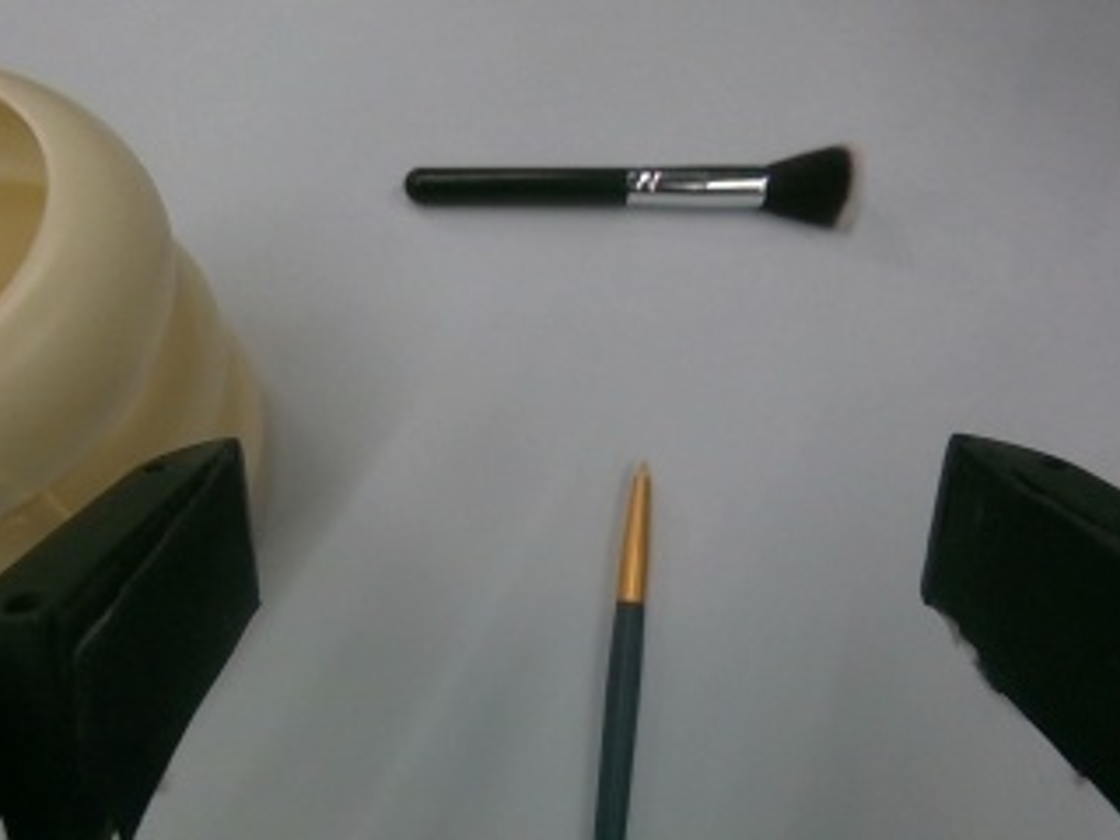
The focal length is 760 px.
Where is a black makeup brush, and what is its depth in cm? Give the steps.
Location: (796, 187)
Opposite edges: (407, 187), (852, 187)
Apparent size = 852 − 407 = 445 px
Physical size ≈ 14.4 cm
Depth = focal length × physical size ÷ apparent size = 760 × 14.4 ÷ 445 = 24.6 cm
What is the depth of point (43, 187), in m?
0.16
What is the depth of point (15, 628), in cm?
5.9
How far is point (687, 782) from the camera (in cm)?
17.9
